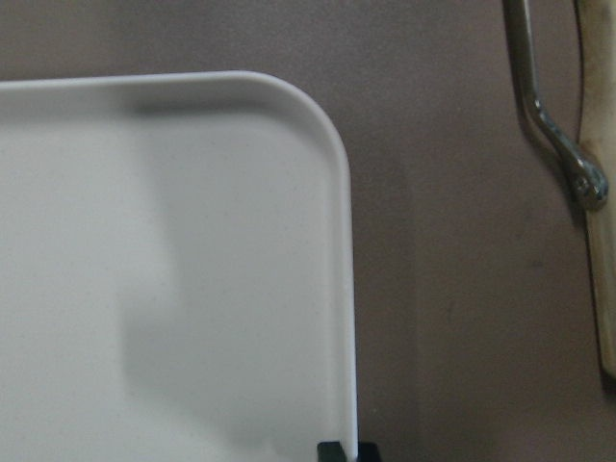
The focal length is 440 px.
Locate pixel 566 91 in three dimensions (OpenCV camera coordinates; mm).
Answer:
(86, -46, 148)

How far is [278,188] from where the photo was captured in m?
0.152

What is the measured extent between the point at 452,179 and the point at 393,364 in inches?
2.62

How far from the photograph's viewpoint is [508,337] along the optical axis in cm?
15.2

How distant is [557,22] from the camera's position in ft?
0.483

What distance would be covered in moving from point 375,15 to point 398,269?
0.086 m

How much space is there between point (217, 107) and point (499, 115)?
95 mm

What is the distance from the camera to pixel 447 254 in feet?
0.498

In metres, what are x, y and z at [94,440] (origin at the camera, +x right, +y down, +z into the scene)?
(-0.074, 0.073, 0.153)

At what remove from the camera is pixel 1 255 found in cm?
15.2

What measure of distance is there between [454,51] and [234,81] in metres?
0.074

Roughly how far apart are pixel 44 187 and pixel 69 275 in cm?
3.1

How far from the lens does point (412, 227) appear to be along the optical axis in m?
0.152

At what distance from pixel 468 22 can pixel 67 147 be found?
0.141 metres

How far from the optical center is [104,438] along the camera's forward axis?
6.03 inches

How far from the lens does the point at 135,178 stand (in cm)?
15.2

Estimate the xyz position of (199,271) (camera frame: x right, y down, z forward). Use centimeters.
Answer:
(-3.8, 1.5, 15.3)

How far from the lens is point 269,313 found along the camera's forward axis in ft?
0.503
